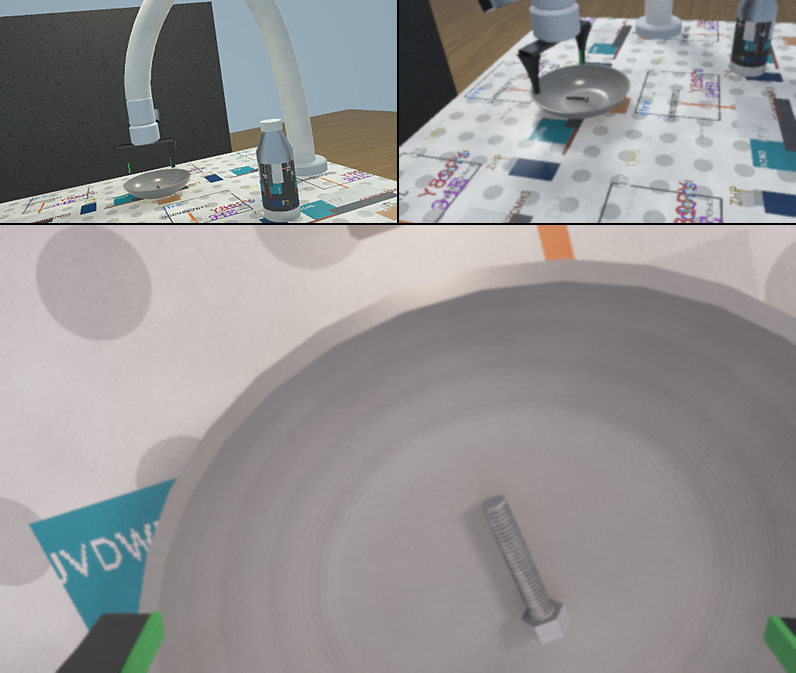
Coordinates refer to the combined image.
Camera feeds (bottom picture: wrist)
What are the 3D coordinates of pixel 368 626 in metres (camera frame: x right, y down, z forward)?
(-0.006, 0.036, 0.152)

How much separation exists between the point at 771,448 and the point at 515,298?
0.056 m

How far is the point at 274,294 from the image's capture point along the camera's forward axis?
0.434ft

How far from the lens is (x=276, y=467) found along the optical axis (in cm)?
12.8

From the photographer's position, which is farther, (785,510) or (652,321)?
(785,510)

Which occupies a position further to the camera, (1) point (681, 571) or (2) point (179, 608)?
(1) point (681, 571)

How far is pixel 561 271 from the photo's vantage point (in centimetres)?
10.2

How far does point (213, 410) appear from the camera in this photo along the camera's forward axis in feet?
0.460

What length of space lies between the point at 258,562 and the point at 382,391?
1.59 inches

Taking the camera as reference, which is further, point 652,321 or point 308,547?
point 308,547

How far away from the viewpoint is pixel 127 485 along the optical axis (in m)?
0.146

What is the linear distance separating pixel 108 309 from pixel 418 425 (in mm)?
59

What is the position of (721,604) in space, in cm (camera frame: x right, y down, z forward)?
(6.5, 3.1, 14.8)

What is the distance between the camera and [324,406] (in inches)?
4.84

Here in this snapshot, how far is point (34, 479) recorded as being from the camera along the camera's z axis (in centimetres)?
14.5

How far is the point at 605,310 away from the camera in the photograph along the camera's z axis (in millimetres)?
113

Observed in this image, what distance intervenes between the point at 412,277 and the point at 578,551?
62 millimetres

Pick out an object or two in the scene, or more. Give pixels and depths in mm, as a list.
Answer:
- bolt (526, 577): 142 mm
- bowl (462, 413): 134 mm
